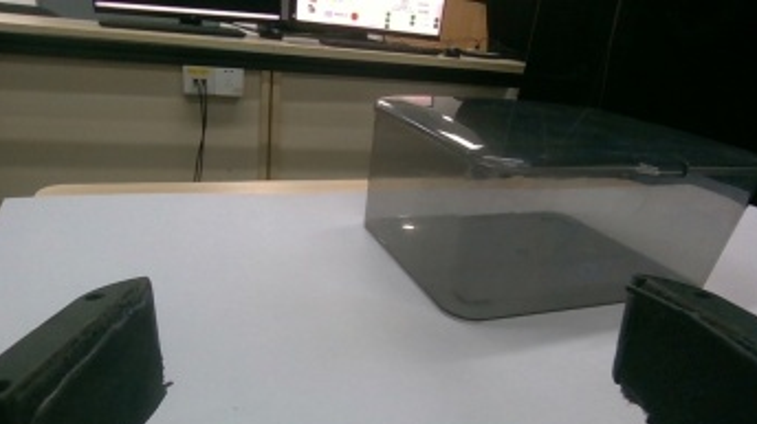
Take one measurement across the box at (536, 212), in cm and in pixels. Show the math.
Physical size ≈ 24.9 cm
Edges: (369, 199), (731, 229)
Size in pixels = √((731 - 369)² + (229 - 199)²) = 363 px
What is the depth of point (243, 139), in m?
1.495
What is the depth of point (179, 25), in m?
1.539
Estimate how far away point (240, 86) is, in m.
1.393
